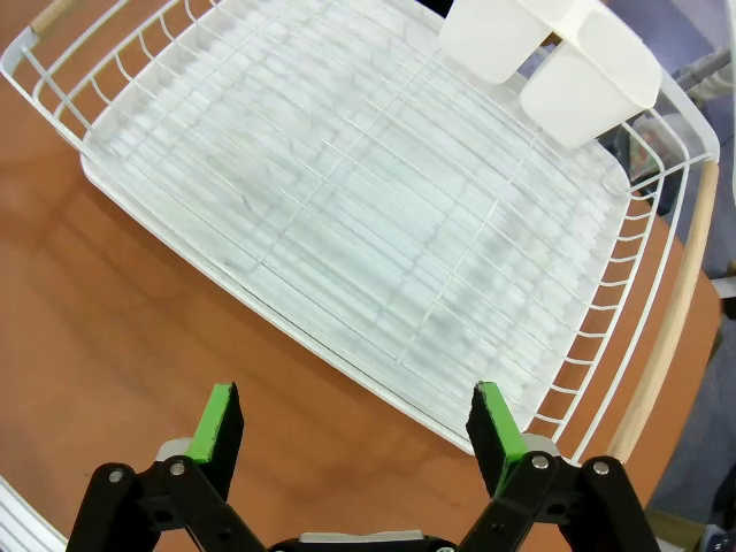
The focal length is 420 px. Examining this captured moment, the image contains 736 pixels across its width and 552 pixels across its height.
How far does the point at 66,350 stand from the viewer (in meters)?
0.263

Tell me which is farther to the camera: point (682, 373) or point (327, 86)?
point (682, 373)

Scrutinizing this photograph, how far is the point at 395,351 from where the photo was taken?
1.006 feet

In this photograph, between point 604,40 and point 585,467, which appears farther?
point 604,40

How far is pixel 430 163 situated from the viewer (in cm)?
32.9

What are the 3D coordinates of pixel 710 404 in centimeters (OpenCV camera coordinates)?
(146.6, 51.6, 130.0)

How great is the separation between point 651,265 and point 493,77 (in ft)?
0.806

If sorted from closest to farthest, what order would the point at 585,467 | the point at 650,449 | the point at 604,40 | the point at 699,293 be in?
the point at 585,467
the point at 604,40
the point at 650,449
the point at 699,293

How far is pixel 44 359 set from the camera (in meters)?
0.258

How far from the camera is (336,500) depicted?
28.7 centimetres

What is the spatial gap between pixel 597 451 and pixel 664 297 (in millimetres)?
174

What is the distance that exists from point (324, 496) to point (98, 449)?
18.3 cm

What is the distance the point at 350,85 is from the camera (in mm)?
325

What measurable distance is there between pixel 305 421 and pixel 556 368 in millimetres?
212

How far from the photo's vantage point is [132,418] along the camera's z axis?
0.268 metres

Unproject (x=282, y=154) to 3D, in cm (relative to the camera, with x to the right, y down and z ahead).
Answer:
(-6.7, -10.0, 30.8)

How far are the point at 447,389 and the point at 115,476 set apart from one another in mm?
260

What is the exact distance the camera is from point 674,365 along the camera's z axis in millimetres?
353

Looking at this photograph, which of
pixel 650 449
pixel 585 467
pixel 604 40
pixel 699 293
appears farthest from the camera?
pixel 699 293

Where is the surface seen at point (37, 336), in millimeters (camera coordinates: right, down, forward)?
(-268, 42, 259)

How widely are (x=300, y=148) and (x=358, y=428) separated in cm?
21.8

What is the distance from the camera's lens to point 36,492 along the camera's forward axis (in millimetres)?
240

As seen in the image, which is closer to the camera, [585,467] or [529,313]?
[585,467]
